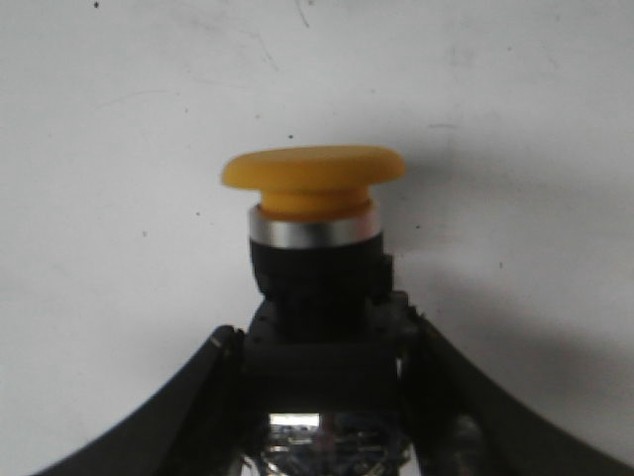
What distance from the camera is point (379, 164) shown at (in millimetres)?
121

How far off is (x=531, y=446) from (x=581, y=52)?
141 millimetres

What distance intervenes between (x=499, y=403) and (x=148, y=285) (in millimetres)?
143

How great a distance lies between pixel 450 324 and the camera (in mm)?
172

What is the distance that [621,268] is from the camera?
16.4 centimetres

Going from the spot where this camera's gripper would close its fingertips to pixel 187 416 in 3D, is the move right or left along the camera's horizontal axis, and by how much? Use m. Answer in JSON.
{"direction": "left", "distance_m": 0.023}

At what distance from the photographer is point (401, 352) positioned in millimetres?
99

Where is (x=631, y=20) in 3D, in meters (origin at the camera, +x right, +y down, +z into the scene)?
(0.103, -0.067, 0.159)

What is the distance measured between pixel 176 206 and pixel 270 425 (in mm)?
106

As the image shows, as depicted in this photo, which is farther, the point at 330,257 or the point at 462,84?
the point at 462,84

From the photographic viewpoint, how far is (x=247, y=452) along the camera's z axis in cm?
7.0

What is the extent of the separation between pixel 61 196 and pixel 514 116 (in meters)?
0.168

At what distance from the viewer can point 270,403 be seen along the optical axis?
3.77 inches

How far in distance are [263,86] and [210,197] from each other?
0.045 meters

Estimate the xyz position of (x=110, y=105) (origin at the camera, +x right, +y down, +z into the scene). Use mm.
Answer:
(-76, -45, 184)

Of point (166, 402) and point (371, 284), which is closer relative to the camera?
point (166, 402)

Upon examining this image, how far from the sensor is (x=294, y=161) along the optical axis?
3.68 inches

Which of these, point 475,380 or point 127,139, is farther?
point 127,139

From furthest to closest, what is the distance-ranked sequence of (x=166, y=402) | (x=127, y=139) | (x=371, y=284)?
1. (x=127, y=139)
2. (x=371, y=284)
3. (x=166, y=402)

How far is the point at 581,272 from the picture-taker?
0.166m

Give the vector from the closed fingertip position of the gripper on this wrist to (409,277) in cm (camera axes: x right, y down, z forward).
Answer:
(3.1, -1.4, 5.7)

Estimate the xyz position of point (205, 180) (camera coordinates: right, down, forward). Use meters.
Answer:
(-0.040, -0.017, 0.181)

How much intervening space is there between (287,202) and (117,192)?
113mm

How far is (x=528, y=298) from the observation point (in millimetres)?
168

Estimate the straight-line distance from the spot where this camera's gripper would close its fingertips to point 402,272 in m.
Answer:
0.066

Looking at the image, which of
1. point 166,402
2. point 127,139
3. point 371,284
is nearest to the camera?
point 166,402

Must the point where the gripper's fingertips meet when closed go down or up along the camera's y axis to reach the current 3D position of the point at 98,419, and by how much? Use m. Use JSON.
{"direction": "down", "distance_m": 0.044}
